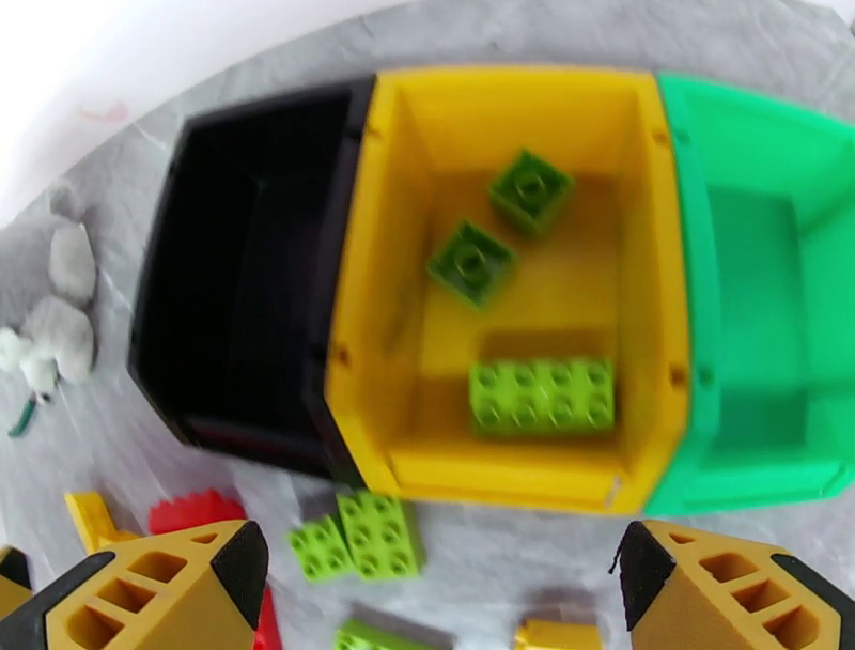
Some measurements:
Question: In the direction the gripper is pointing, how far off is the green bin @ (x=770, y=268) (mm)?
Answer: 129mm.

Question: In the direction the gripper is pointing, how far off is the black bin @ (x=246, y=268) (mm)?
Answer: 191mm.

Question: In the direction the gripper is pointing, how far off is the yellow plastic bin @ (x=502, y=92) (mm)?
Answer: 147mm.

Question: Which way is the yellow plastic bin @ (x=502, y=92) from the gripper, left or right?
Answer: Right.

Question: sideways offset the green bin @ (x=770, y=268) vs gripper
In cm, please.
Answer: 18cm right.

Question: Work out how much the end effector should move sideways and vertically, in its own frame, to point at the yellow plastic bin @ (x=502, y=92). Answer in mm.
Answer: 26mm right; 95mm up.

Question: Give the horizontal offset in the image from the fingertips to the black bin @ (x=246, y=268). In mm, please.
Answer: 121mm left.

